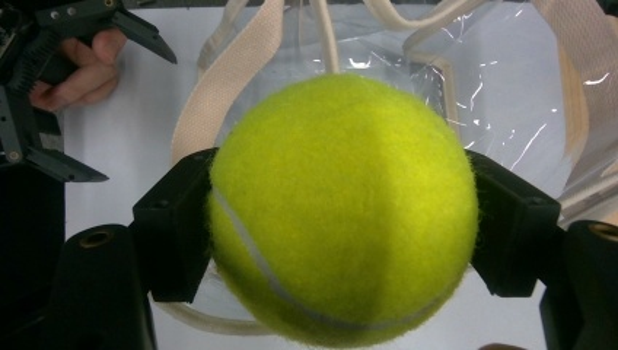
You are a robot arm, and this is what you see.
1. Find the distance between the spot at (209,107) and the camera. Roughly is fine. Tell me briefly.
In this image, the depth of the spot at (209,107) is roughly 7 in.
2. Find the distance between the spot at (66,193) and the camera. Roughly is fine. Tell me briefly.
In this image, the depth of the spot at (66,193) is roughly 12 in.
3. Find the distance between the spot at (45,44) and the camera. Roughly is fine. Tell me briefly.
In this image, the depth of the spot at (45,44) is roughly 8 in.
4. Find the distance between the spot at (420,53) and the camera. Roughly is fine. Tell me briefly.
In this image, the depth of the spot at (420,53) is roughly 12 in.
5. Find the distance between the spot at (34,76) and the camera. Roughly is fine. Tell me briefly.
In this image, the depth of the spot at (34,76) is roughly 8 in.
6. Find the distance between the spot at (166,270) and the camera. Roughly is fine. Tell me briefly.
In this image, the depth of the spot at (166,270) is roughly 3 in.
